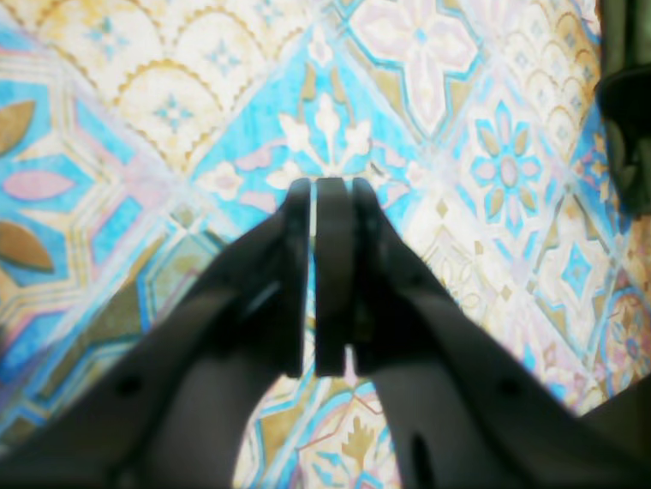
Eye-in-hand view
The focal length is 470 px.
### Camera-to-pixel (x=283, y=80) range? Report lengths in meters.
The depth is 0.177 metres.

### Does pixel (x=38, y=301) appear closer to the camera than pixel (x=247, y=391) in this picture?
No

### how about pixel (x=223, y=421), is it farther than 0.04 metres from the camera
Yes

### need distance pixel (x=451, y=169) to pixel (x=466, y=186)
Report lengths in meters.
0.013 metres

